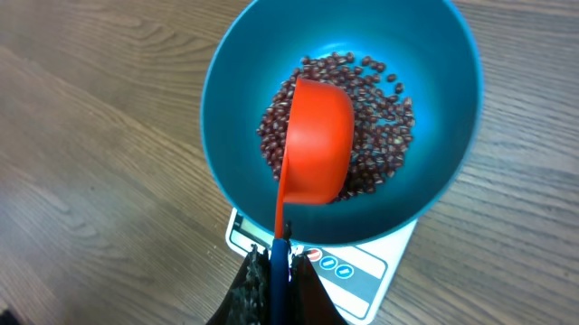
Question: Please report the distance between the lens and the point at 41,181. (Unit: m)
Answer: 0.449

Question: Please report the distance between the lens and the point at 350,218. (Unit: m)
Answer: 0.201

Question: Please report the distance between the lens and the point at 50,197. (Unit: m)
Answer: 0.438

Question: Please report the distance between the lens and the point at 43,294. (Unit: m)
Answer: 0.426

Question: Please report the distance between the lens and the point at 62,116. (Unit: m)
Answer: 0.437

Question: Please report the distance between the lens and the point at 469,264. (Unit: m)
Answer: 0.221

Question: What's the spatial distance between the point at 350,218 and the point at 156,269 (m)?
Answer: 0.260

